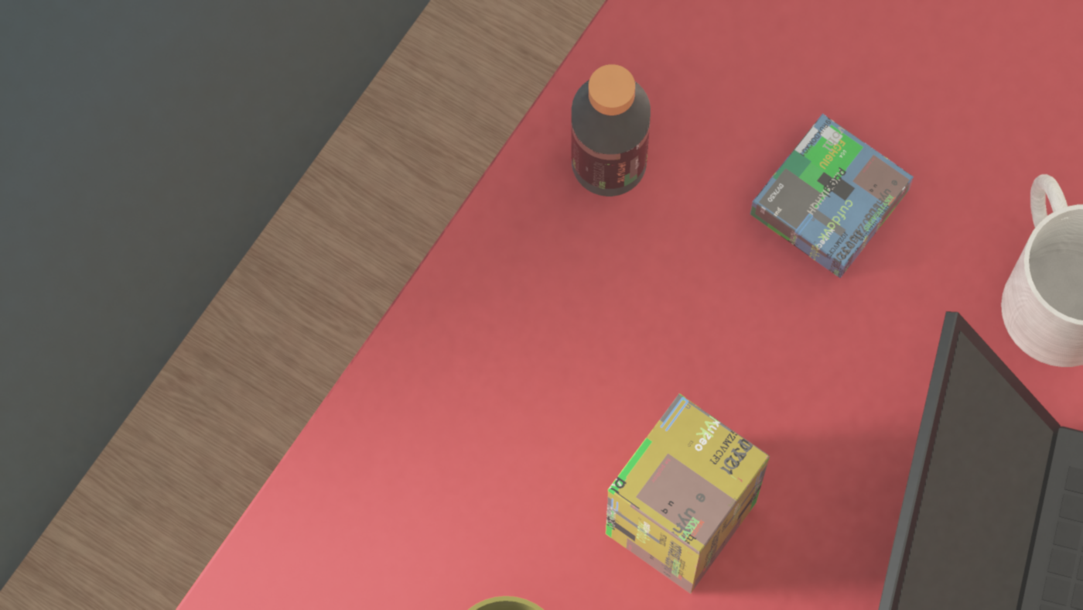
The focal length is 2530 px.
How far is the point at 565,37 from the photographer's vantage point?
263.1cm

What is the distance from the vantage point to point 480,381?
5.595ft

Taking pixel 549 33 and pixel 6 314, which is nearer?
pixel 6 314

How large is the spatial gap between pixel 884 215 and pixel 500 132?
3.058 feet

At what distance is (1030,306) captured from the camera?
1.644 metres

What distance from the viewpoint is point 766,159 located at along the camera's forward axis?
175.3 cm

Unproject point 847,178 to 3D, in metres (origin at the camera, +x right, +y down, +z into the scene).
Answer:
(0.208, -0.086, 1.719)

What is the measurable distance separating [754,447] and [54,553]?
43.31 inches

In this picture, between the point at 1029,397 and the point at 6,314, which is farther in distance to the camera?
the point at 6,314

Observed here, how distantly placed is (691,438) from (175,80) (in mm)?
741

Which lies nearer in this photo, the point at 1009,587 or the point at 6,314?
the point at 1009,587

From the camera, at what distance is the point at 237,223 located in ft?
8.148

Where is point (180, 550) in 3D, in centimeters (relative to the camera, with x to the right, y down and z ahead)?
(-35.2, 23.9, 246.6)

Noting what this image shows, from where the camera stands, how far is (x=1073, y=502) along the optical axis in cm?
166.1

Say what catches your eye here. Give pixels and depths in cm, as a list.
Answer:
- bottle [609, 131]: 164.9 cm
- box [831, 195]: 171.5 cm

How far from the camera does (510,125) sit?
2.601 metres

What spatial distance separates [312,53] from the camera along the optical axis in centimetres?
240.1

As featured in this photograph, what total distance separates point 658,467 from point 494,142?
3.533 feet
